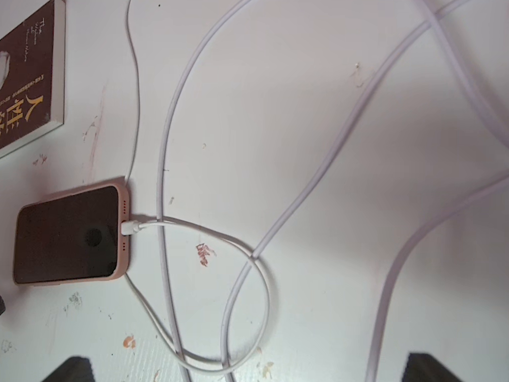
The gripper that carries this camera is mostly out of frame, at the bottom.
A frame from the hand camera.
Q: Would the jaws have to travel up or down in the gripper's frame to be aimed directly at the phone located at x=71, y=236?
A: The gripper should go down.
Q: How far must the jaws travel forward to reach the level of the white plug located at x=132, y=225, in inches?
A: Close to 6.5 inches.
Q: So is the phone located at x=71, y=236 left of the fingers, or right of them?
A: I'd say left.
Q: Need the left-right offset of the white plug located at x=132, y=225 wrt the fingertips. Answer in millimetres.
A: Maybe 91 millimetres left.
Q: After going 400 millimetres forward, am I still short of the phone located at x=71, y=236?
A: no
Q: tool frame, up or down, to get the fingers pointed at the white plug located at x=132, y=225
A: The gripper should go down.
